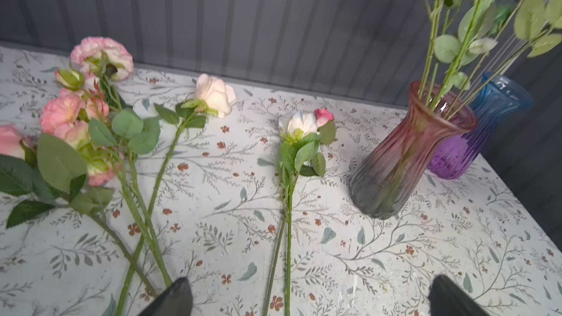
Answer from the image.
- the peach rose seen at (8, 141) distance along gripper axis: 22 cm
